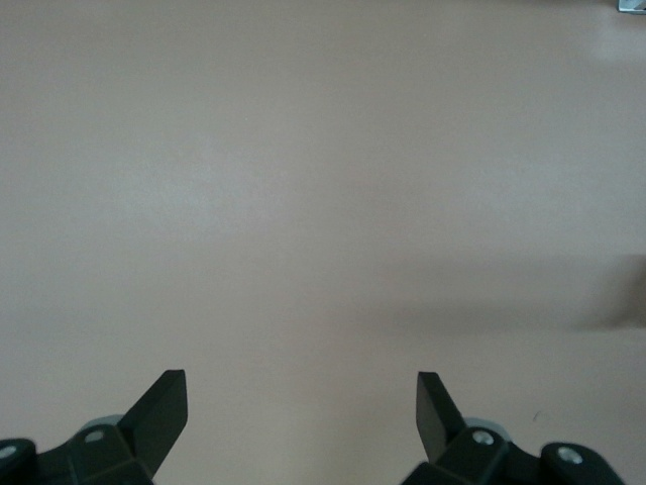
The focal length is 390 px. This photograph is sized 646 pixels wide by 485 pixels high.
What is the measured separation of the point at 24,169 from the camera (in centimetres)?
61.1

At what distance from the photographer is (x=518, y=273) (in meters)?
0.626

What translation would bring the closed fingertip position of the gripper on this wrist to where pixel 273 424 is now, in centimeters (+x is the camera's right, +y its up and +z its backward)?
(-7.7, -23.0, -47.6)

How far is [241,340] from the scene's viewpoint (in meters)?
0.631

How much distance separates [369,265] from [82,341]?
0.482m

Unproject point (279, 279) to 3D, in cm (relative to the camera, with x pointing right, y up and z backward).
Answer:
(-7.5, -5.2, -62.5)

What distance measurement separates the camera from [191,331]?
63.0 cm

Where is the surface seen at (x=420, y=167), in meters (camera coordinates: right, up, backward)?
(0.148, 0.125, -0.614)

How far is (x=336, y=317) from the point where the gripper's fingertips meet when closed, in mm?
468

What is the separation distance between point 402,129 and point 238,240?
31.0 centimetres

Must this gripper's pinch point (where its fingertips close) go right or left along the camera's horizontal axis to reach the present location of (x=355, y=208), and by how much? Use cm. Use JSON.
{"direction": "right", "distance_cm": 5.7}

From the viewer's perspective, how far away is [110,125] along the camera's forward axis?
608mm

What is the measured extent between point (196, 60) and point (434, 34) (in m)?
0.371

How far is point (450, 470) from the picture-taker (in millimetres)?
90

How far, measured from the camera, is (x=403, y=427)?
2.104 ft

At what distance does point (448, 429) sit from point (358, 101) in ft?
1.862

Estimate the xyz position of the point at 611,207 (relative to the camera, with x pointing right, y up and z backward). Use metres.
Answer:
(0.455, 0.063, -0.619)

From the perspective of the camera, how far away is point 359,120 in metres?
0.609

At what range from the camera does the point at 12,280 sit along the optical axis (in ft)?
2.041

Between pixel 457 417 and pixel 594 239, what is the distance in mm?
642

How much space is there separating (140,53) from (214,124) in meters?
0.158

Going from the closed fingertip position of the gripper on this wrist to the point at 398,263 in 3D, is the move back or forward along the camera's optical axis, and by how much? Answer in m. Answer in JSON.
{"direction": "forward", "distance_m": 0.460}
